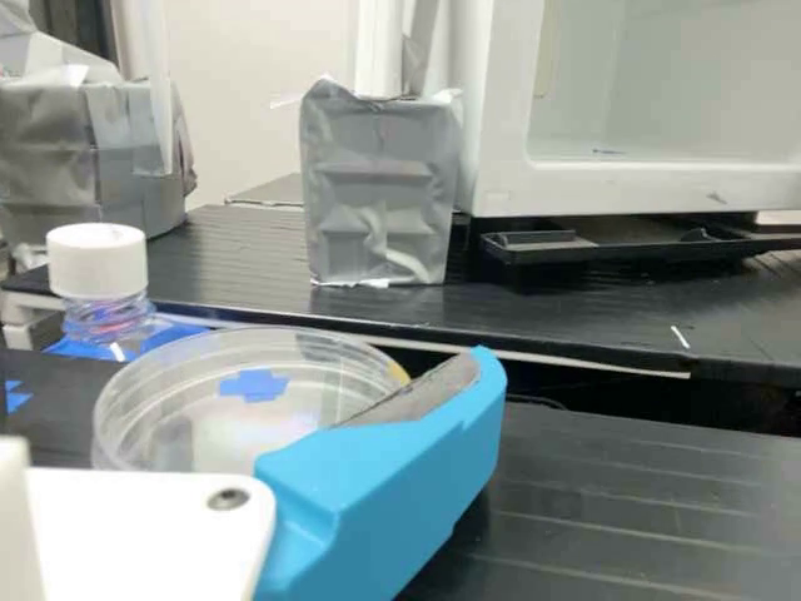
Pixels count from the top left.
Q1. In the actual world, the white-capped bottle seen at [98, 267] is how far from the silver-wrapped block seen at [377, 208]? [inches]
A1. 6.1 in

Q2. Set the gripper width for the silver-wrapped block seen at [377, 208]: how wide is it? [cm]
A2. 9.2 cm

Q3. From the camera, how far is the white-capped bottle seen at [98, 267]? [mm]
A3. 245 mm

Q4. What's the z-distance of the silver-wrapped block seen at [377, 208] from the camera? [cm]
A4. 33.3 cm

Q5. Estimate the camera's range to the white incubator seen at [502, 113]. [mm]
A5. 334 mm

